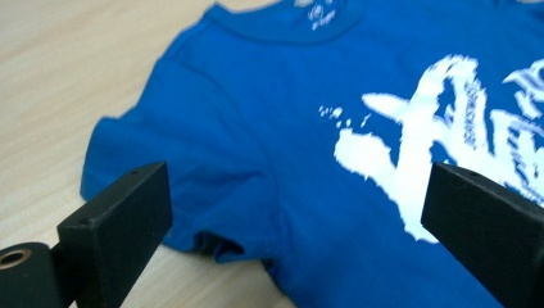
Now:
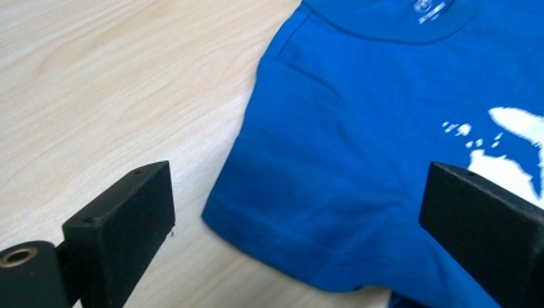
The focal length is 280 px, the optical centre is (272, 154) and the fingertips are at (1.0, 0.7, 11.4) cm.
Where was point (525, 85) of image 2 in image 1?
[398, 75]
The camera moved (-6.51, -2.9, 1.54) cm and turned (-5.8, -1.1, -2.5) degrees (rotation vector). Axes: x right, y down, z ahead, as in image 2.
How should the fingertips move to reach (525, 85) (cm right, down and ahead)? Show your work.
Match in image 1: (398, 75)
Lens distortion: small
Corrected for the turn = (398, 75) rotated by (5.8, 1.1, 2.5) degrees = (413, 49)
Shift in x = 413 - 525 = -112 px
Pixels from centre = 413 - 272 = 141 px
Depth = (focal length * move right - pixels from centre * move ahead) / shift = (280 * (-6.51) - 141 * 1.54) / (-112) = (-1822.8 - 217.14) / (-112) = -2039.94 / (-112) = 18.2 cm
Right of the camera ~ 16.7 cm
Down from the camera ~ -4.5 cm
From the fingertips = (right, down, depth) - fingertips = (16.7, -4.5, 18.2) - (1.0, 0.7, 11.4) = (15.7, -5.2, 6.8) cm
Between the fingers? no
